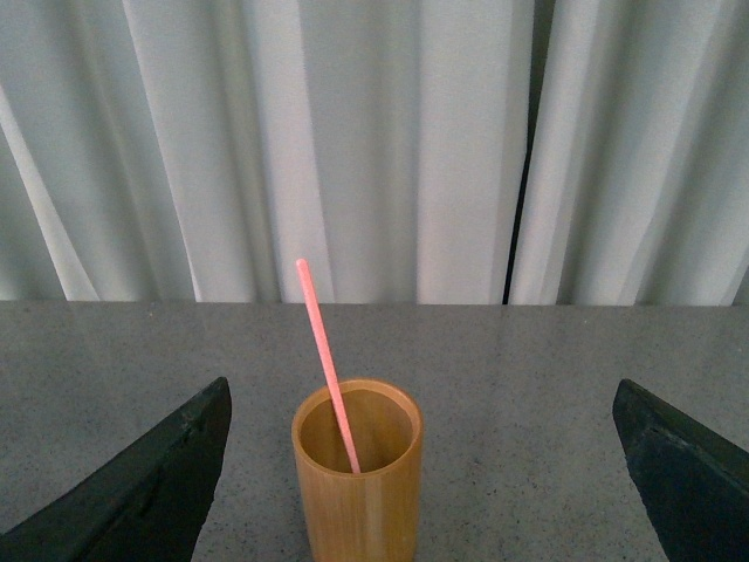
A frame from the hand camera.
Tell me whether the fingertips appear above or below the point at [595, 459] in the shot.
Above
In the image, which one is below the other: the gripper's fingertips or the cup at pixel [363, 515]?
The cup at pixel [363, 515]
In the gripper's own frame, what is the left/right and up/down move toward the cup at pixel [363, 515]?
Left 1.5 centimetres / down 18.1 centimetres
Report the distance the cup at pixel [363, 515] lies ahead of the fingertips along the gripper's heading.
Around 9.2 centimetres
